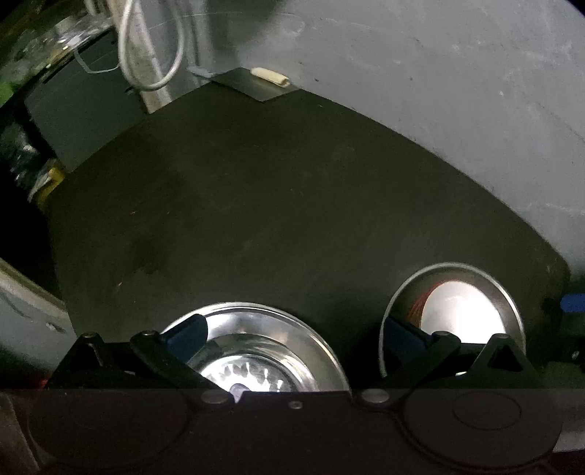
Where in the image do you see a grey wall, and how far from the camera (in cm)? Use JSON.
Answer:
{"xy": [438, 91], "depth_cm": 25.6}

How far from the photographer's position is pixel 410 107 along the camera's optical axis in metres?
0.304

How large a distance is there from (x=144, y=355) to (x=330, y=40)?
0.421 metres

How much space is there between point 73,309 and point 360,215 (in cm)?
34.5

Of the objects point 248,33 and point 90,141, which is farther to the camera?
point 90,141

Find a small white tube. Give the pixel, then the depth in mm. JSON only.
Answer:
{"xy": [270, 77], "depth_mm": 417}

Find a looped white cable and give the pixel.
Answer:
(124, 49)

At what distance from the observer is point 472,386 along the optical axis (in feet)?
0.173

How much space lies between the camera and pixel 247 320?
0.652 ft

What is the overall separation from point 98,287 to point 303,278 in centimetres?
23.0

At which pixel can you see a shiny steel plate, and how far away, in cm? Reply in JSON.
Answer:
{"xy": [256, 350], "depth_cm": 19.9}

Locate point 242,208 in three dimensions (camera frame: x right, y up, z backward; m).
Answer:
(-0.057, 0.046, -0.287)

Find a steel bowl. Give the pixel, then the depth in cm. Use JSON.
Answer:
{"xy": [460, 303], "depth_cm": 16.6}

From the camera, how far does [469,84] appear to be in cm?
21.8

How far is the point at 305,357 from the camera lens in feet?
0.622

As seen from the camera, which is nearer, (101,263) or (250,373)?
(250,373)

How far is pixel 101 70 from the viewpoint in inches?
24.72

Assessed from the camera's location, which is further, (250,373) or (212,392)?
(250,373)

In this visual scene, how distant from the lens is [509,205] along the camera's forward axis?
0.905 ft

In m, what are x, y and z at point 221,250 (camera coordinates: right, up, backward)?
(-0.074, 0.000, -0.262)

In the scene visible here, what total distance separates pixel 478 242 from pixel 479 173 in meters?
0.105

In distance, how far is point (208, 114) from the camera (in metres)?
0.390

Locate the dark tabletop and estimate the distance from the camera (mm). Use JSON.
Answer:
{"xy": [274, 205], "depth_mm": 287}
